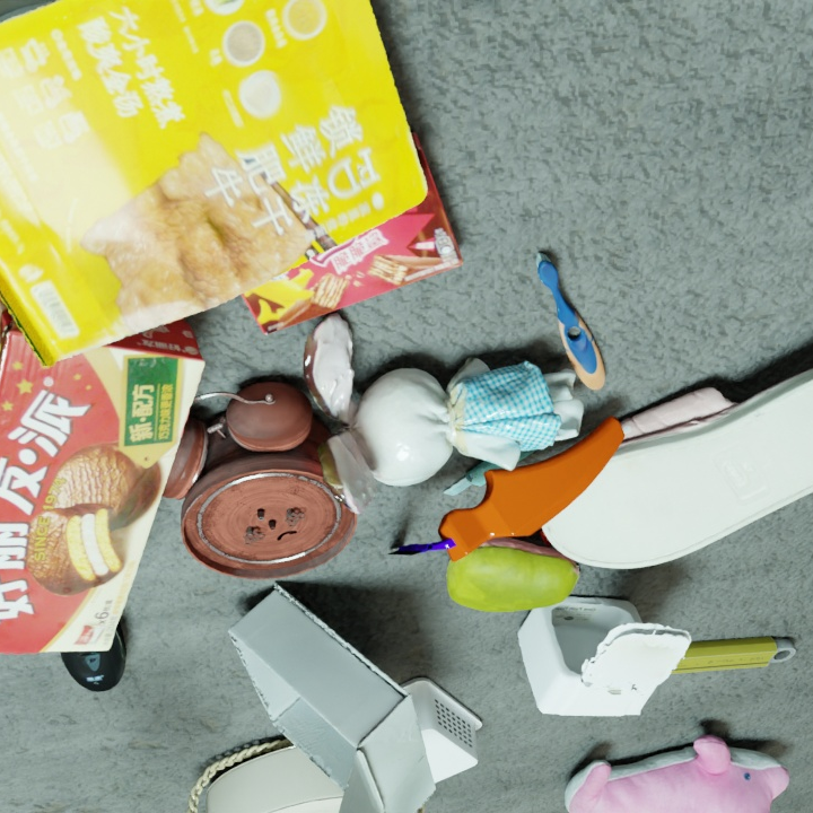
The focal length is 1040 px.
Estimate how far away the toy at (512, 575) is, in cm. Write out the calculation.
Edge pixels: (445, 575), (579, 575)
Actual size across the view ~ 11.0 cm
Size in pixels = 579 - 445 = 134 px
Distance = focal length * actual size / size in pixels = 1040 * 11.0 / 134 = 85.4 cm
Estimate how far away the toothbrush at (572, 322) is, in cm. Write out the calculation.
Edge pixels: (537, 253), (600, 389)
Actual size across the view ~ 10.2 cm
Size in pixels = sqrt((600 - 537)**2 + (389 - 253)**2) = 150 px
Distance = focal length * actual size / size in pixels = 1040 * 10.2 / 150 = 70.7 cm
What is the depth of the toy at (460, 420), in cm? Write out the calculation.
Edge pixels: (314, 400), (582, 402)
Actual size across the view ~ 18.2 cm
Size in pixels = sqrt((582 - 314)**2 + (402 - 400)**2) = 268 px
Distance = focal length * actual size / size in pixels = 1040 * 18.2 / 268 = 70.6 cm
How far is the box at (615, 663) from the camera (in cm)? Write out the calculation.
Edge pixels: (518, 642), (691, 642)
Actual size across the view ~ 15.0 cm
Size in pixels = 691 - 518 = 173 px
Distance = focal length * actual size / size in pixels = 1040 * 15.0 / 173 = 90.2 cm
